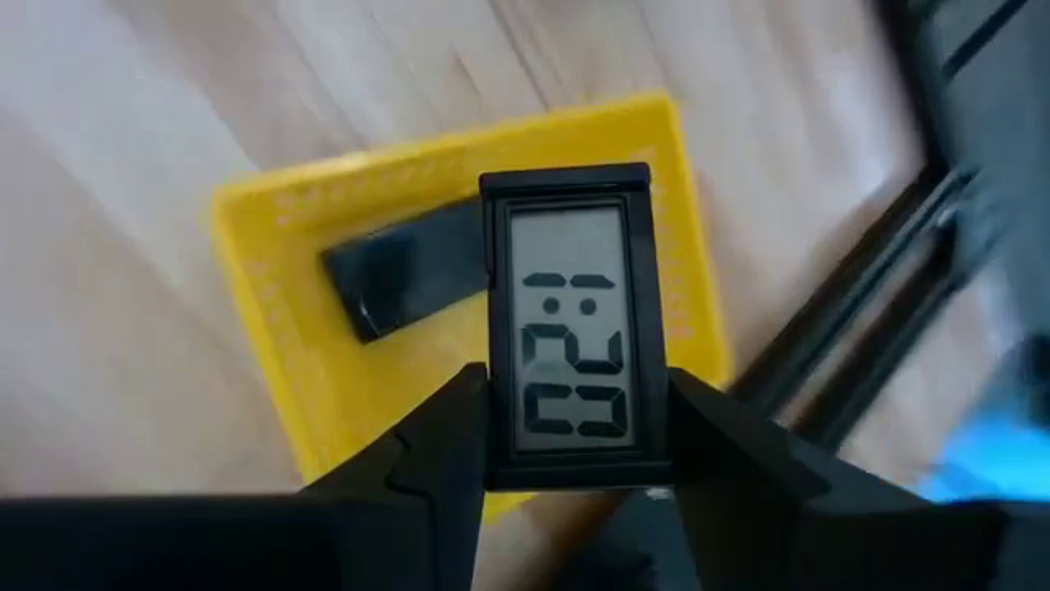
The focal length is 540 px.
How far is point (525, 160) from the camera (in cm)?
18.7
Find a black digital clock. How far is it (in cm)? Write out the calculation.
Position in the image: (578, 366)
Endpoints: (570, 170), (578, 486)
Size in the image = √((578 - 570)² + (486 - 170)²) = 316 px
Physical size ≈ 5.6 cm
Depth = focal length · physical size / size in the image = 540 · 5.6 / 316 = 9.6 cm
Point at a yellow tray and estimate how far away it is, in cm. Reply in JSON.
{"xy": [348, 384], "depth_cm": 19.4}
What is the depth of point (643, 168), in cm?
10.0
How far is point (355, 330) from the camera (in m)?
0.190
